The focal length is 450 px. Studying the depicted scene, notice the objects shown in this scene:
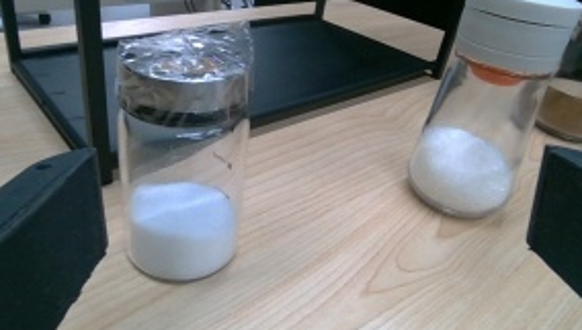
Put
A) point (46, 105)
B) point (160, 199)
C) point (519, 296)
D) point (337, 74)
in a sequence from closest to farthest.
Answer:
1. point (160, 199)
2. point (519, 296)
3. point (46, 105)
4. point (337, 74)

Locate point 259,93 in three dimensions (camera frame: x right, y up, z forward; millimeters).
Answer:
(-30, 66, 407)

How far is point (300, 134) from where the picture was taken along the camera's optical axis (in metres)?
0.38

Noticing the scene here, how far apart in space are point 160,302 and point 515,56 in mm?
222

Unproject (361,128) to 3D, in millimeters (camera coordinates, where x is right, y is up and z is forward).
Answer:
(63, 34, 405)

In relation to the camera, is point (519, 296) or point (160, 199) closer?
point (160, 199)

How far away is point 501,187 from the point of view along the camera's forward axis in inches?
11.60

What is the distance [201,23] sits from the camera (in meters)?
0.60

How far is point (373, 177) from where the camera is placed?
1.116 ft

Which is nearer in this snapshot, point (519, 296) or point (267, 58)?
point (519, 296)

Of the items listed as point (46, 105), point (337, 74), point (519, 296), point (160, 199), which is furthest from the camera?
point (337, 74)

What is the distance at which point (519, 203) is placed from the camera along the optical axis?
0.34m

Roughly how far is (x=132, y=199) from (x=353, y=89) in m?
0.28

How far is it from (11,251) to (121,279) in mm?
178

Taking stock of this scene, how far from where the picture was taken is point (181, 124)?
18.7 cm

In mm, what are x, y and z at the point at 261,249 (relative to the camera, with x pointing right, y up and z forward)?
(-18, -49, 263)

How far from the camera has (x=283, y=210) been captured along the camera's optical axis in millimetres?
295

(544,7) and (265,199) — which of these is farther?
(265,199)

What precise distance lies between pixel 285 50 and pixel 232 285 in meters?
0.34

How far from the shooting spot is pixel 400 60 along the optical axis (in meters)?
0.53

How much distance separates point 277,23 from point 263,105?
253mm

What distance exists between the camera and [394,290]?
0.825 feet

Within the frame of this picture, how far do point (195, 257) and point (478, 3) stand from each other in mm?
198
